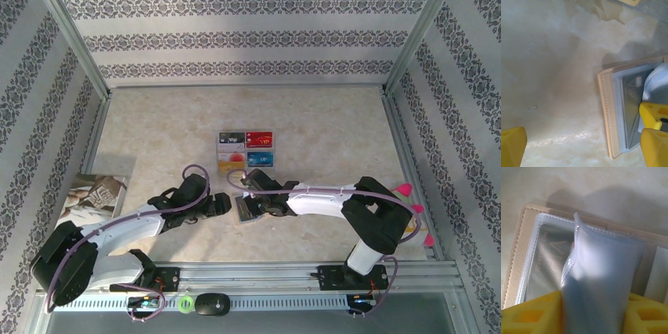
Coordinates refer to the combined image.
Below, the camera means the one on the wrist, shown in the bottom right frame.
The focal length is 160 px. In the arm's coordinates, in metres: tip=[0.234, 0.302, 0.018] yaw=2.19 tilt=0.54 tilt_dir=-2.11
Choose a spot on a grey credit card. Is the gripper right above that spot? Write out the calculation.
Grey credit card: at (547, 262)
Going straight down, the gripper lands at: (590, 299)
Gap right in the image ≈ -0.033 m
Gap up in the image ≈ 0.020 m
Image right, in the arm's axes = (cos(yaw), sin(yaw)) = (cos(2.19), sin(2.19)) = (-0.580, 0.814)
Image up, in the arm's axes = (-sin(yaw), cos(yaw)) = (-0.814, -0.580)
Move = gap right · image right + gap up · image up = -0.033 · (-0.580, 0.814) + 0.020 · (-0.814, -0.580) = (0.003, -0.038) m
New position = tip + move = (0.234, 0.302) + (0.003, -0.038) = (0.237, 0.264) m
Length of the move = √(0.003² + (-0.038)²) = 0.038 m
Lined up (within 0.02 m)? 0.038 ≥ 0.02, so no
